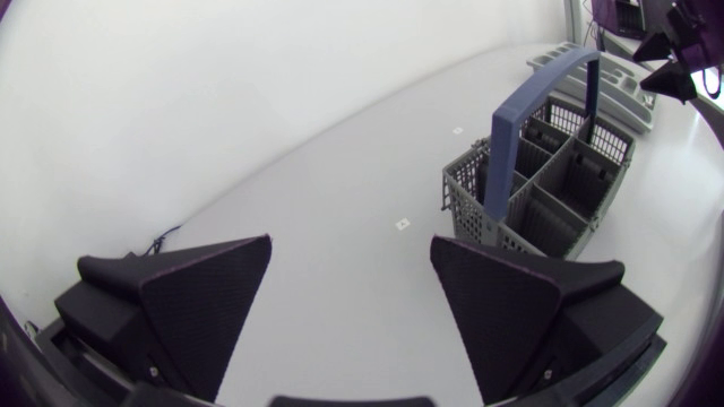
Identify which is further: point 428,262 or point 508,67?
point 508,67

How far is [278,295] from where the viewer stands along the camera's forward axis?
345 mm

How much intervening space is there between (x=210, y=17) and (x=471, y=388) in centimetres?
74.6

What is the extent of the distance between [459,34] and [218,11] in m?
0.688

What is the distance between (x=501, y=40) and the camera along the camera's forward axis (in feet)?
2.394

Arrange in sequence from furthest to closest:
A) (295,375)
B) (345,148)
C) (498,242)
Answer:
(345,148), (295,375), (498,242)

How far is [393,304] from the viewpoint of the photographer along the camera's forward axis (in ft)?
0.917

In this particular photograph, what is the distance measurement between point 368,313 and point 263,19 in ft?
1.950

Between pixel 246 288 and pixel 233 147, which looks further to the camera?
pixel 233 147

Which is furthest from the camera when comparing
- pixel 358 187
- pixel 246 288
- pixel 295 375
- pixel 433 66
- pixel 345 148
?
pixel 433 66

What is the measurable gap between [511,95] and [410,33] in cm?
60.0

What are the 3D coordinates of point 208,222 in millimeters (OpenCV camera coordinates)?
(-352, 93, 559)

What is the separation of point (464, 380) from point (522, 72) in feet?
2.326

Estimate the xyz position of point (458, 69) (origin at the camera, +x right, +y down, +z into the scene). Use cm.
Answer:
(31.9, -34.1, 66.0)

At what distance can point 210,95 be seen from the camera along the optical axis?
50.2 cm

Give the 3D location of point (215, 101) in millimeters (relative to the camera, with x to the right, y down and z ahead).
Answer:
(-314, -193, 513)

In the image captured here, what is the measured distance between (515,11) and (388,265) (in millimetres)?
1049

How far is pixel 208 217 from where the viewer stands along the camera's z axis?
0.576m

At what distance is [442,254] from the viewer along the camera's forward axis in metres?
0.094

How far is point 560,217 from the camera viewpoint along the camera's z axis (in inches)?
6.39

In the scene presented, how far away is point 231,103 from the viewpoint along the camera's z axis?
533mm

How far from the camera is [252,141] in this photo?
60.3 cm

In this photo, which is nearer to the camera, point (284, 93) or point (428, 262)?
point (428, 262)
